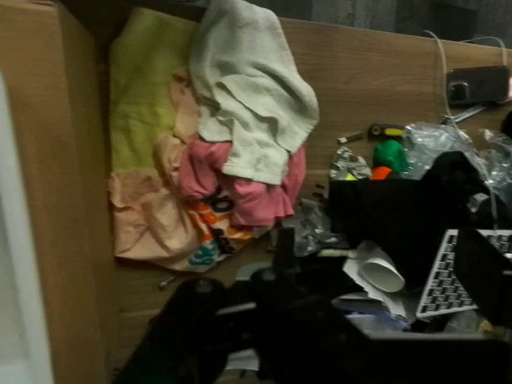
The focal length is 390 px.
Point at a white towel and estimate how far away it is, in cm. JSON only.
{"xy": [257, 97], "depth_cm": 68.9}
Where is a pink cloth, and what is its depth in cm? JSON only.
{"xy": [264, 201], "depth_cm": 69.2}
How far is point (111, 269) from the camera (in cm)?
61.6
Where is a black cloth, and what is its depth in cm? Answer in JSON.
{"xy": [397, 212], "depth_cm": 77.1}
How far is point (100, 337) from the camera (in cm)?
45.8
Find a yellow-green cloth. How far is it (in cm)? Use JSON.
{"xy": [151, 47], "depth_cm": 64.8}
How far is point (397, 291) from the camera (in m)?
0.831
